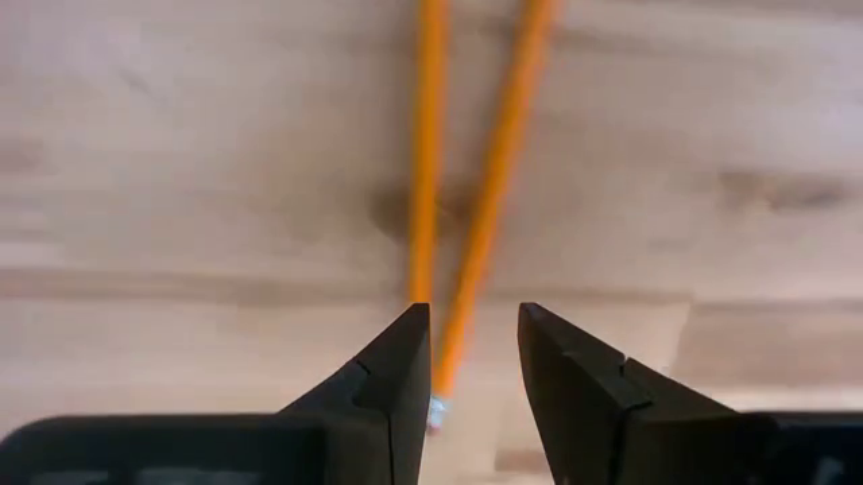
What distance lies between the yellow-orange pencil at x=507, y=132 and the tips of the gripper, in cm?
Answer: Roughly 5.4 cm
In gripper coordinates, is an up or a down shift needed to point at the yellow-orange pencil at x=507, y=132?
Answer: Up
